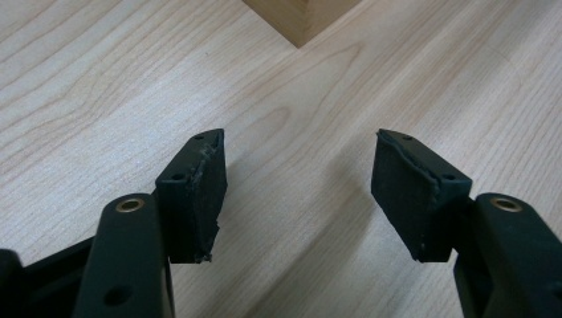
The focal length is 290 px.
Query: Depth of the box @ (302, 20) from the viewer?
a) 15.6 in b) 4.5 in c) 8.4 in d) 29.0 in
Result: b)
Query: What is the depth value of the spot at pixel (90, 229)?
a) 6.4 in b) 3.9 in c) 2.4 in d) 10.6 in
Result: b)
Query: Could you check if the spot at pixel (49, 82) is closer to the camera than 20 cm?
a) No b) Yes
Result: b)
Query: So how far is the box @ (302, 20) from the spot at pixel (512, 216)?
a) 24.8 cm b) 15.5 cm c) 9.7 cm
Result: c)
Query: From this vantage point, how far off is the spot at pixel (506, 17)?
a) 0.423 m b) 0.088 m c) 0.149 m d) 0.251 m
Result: c)
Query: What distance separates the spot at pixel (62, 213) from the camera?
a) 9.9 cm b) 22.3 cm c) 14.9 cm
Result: a)
